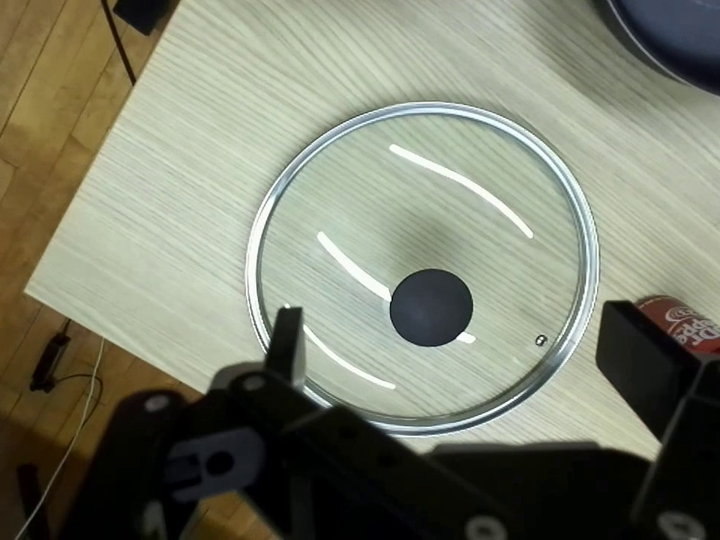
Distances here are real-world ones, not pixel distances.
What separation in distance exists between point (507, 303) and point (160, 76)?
0.323 m

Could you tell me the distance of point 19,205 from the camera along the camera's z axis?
123.3cm

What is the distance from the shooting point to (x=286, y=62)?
1.305ft

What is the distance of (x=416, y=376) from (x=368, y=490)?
405 mm

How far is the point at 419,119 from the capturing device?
1.351 ft

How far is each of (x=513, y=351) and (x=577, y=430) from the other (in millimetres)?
107

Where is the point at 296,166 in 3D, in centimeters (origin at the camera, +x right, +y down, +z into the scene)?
(-4.8, -7.8, 41.8)

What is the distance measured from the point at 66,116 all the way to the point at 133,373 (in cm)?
64.9

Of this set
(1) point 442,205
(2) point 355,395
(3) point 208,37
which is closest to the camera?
(3) point 208,37

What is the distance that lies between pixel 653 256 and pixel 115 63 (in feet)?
3.633

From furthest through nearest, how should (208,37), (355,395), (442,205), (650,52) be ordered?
(355,395) > (442,205) > (208,37) > (650,52)

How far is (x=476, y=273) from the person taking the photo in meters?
0.453

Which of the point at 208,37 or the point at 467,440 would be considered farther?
the point at 467,440

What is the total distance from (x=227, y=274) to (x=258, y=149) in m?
0.105

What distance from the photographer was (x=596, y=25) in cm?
39.6

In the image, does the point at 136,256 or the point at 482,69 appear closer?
the point at 482,69

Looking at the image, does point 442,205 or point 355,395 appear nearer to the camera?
point 442,205

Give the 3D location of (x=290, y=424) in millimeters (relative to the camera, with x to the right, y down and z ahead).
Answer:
(-12, 27, 97)

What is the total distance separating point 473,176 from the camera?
42.6cm

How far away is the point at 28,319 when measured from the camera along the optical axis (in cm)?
133.2

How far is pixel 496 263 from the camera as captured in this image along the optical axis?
0.450 meters

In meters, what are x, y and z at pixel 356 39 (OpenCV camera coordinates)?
(-0.003, -0.165, 0.393)

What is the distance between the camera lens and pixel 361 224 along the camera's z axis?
436 mm
